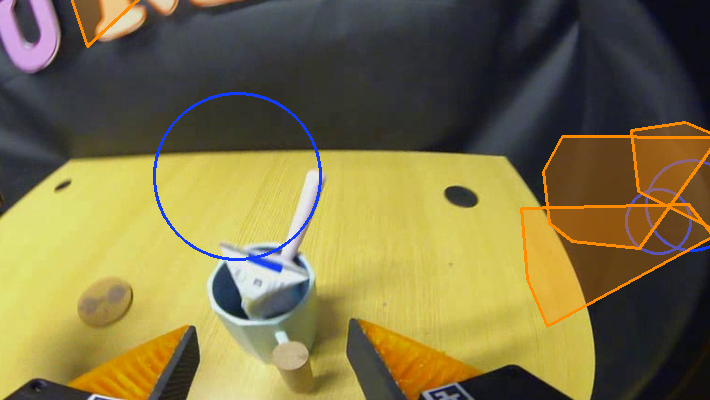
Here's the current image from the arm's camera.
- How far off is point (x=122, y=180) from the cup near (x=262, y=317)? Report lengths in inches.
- 20.1 inches.
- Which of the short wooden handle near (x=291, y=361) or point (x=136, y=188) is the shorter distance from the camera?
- The short wooden handle near (x=291, y=361).
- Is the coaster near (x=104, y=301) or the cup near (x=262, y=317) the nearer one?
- The cup.
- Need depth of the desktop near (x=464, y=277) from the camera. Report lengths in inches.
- 11.8 inches.
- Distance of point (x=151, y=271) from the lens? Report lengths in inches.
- 11.4 inches.
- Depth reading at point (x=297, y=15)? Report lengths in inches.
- 15.2 inches.
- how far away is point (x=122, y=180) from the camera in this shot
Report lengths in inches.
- 18.2 inches.
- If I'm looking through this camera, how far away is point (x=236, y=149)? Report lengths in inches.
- 21.0 inches.
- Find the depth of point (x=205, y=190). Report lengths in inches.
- 17.1 inches.
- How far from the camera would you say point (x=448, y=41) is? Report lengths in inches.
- 17.2 inches.
